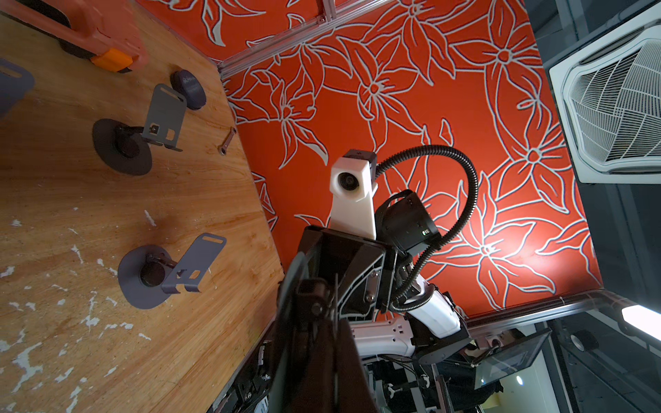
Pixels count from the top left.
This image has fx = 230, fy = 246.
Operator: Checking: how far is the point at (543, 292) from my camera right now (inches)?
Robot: Approximately 28.4 inches.
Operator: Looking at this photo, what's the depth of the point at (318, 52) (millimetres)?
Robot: The depth is 765 millimetres.
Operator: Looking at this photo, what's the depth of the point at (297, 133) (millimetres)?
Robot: Looks like 798 millimetres.
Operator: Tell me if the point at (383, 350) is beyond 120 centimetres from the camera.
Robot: No
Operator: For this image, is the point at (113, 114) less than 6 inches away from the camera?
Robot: No
